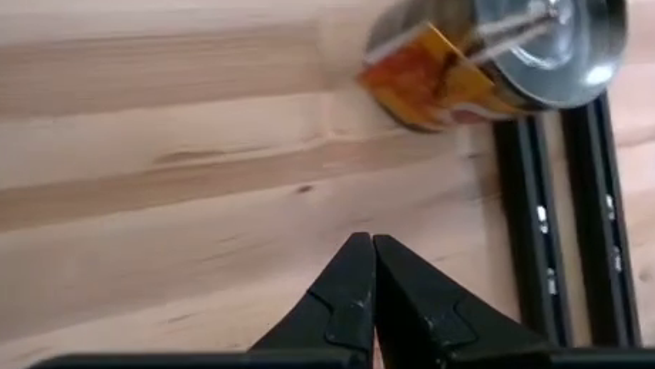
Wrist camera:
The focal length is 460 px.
**Is the distance from the camera to the orange label seen at column 420, row 77 greater than the distance to the spot at pixel column 533, row 315?
[A] No
[B] Yes**
[A]

**Where along the depth axis is the spot at pixel column 80, row 262, counting from the camera?
[A] 20 cm
[B] 35 cm
[C] 62 cm**
[A]

**What's the distance from my viewpoint to the spot at pixel column 108, row 325?
[A] 10 cm
[B] 39 cm
[C] 20 cm**
[C]

**What depth does the camera see the spot at pixel column 23, row 260 at?
[A] 32 cm
[B] 11 cm
[C] 55 cm
[D] 19 cm**
[D]

**Find the depth of the spot at pixel column 10, row 61.
[A] 110 cm
[B] 19 cm
[C] 34 cm
[D] 61 cm**
[B]

**I'd like the distance from the camera to the spot at pixel column 412, row 26.
[A] 6 cm
[B] 3 cm
[C] 11 cm
[D] 20 cm**
[D]

**Estimate the distance from the camera to the spot at pixel column 544, row 20.
[A] 18 cm
[B] 9 cm**
[A]

